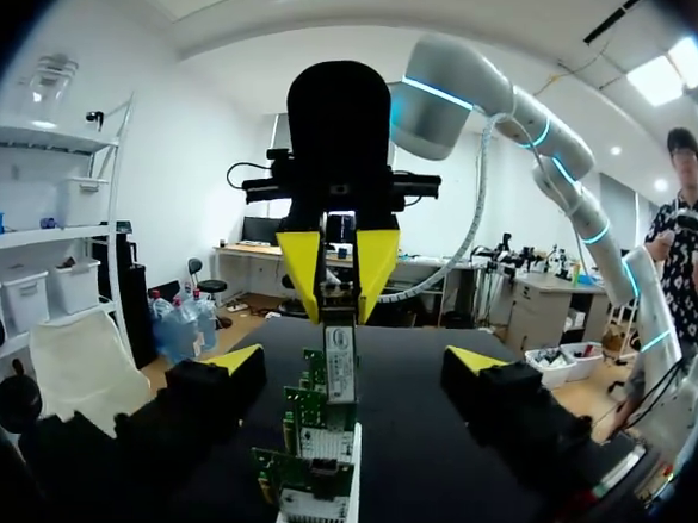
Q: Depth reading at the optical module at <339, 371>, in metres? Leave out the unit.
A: 0.10
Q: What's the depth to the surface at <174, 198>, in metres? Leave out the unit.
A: 1.91
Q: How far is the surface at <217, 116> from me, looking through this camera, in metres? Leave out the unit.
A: 2.21
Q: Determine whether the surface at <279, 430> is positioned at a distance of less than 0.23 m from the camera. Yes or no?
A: no
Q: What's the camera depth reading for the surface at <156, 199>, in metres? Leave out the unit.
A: 1.69
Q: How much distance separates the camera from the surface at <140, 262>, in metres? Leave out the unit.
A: 1.58
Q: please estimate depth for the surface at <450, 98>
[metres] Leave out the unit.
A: 0.25
